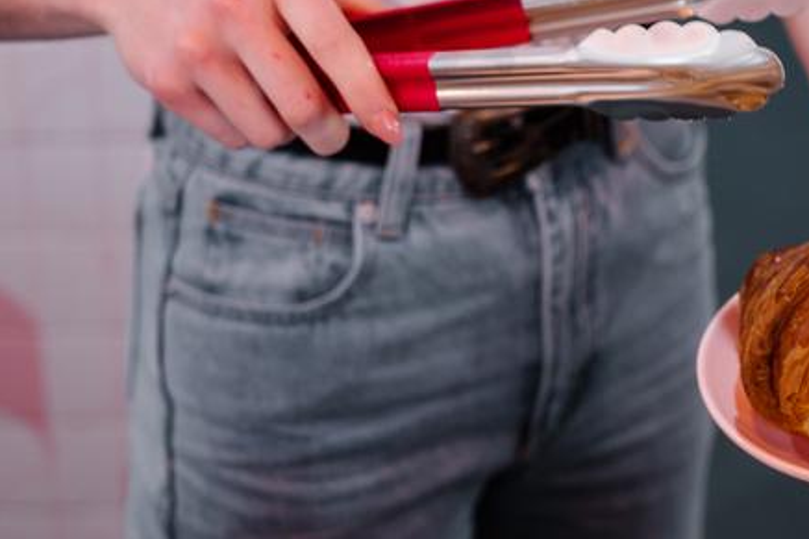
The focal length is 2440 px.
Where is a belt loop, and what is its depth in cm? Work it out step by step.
Pixel: (398, 182)
Opposite edges: (387, 239), (413, 121)
Apparent size = sqrt((413 - 387)**2 + (239 - 121)**2) = 121 px
Real size ~ 6.1 cm
Distance from the camera = focal length * real size / apparent size = 2440 * 6.1 / 121 = 123.0 cm
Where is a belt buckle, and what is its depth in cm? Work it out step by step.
Pixel: (489, 149)
Opposite edges: (463, 186), (521, 110)
Apparent size = sqrt((521 - 463)**2 + (186 - 110)**2) = 96 px
Real size ~ 4.8 cm
Distance from the camera = focal length * real size / apparent size = 2440 * 4.8 / 96 = 122.0 cm
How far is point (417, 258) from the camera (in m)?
1.231
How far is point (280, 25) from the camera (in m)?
1.053
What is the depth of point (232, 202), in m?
1.231
